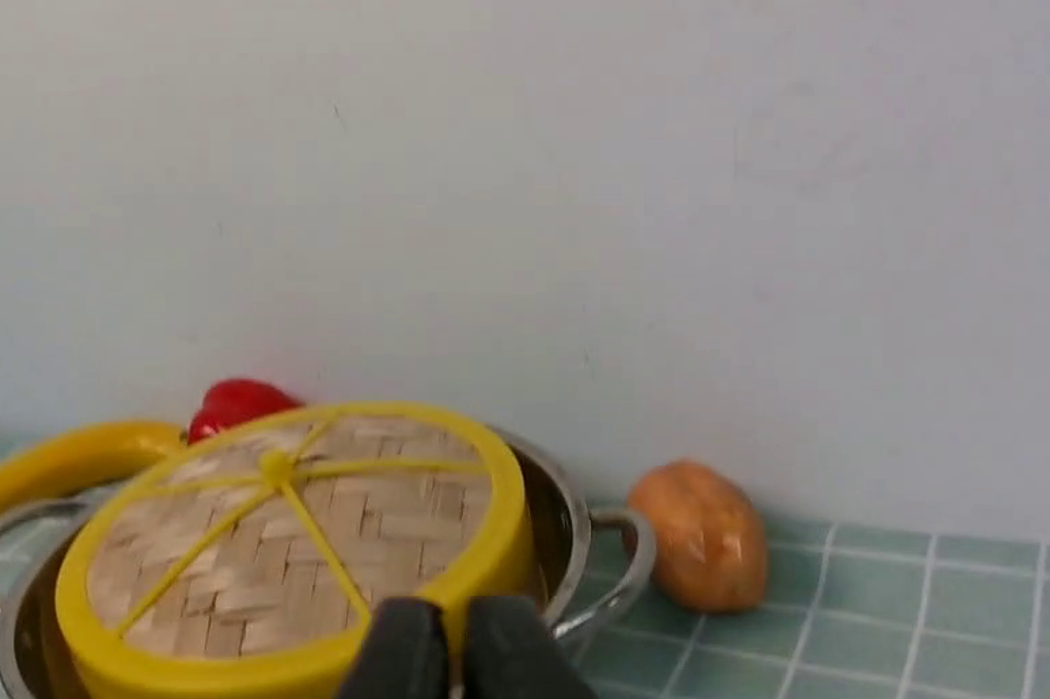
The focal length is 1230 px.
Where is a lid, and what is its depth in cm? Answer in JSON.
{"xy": [344, 506], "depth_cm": 55.2}
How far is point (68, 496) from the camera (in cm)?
81.7
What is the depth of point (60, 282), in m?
0.849
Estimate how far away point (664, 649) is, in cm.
58.6
